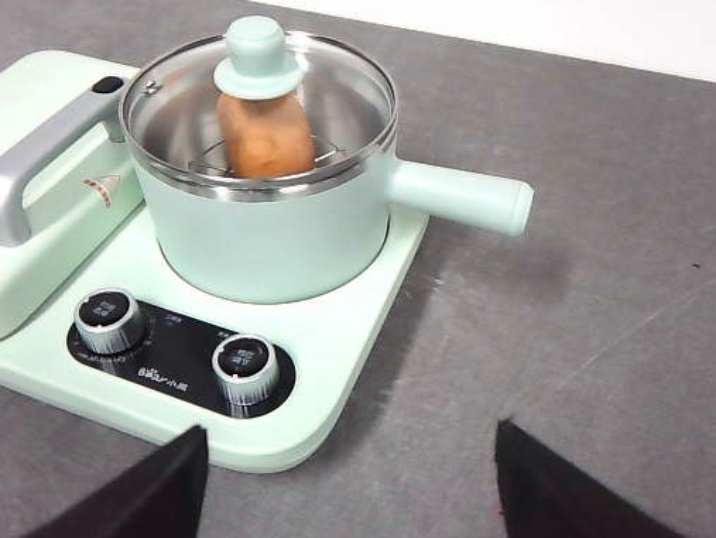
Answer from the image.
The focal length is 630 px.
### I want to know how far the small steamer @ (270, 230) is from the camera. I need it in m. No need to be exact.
Approximately 0.34 m.

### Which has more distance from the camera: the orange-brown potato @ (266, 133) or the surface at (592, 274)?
The surface at (592, 274) is deeper.

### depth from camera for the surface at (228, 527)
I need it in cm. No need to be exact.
Its depth is about 34 cm.

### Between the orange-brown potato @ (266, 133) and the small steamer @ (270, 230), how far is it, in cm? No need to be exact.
I get 6 cm.

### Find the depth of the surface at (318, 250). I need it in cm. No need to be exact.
It's about 36 cm away.

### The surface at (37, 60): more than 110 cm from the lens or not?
nope

